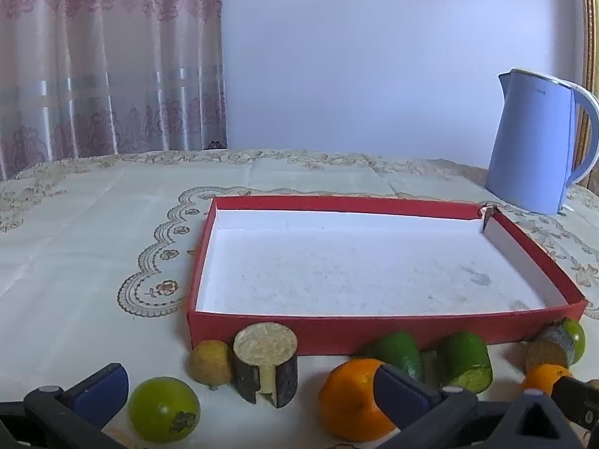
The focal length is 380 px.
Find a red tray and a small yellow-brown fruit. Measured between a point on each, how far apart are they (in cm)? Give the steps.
Red tray: pixel (362, 330), depth: about 21.4 cm
Small yellow-brown fruit: pixel (211, 362), depth: about 20.2 cm
Gap in the image plane: about 8.9 cm
Depth gap = 21.4 - 20.2 = 1.2 cm
Total distance = sqrt(gap in the image plane^2 + depth gap^2) = sqrt(8.9^2 + 1.2^2) = 9.0 cm
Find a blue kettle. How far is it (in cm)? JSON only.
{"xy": [537, 142], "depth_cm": 44.0}
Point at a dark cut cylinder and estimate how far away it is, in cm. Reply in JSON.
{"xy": [265, 370], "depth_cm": 18.3}
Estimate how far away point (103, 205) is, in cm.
45.3
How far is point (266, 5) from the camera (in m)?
1.053
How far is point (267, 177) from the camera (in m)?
0.537
